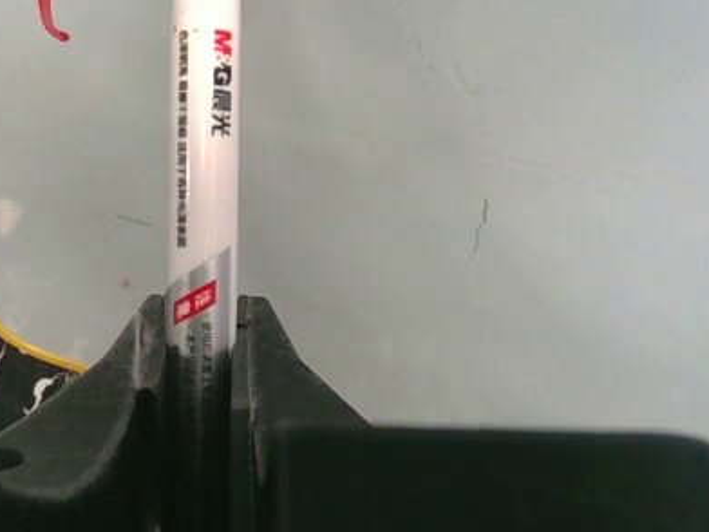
The spot at pixel (136, 467) or the spot at pixel (387, 181), farther from camera?
the spot at pixel (387, 181)

Please tell me the depth of the spot at pixel (605, 312) as seen from the camera. Measure in centimeters. A rough figure will do. Don't use digits.
nineteen centimetres

Camera-to-spot at pixel (290, 281) range? Measure in centimeters. A rough figure will do. Don't use digits.
twenty-one centimetres

How far into the scene is the spot at pixel (53, 431), counting from the camera? Measure in centimeters. A rough figure will do. Don't use digits.
eight centimetres

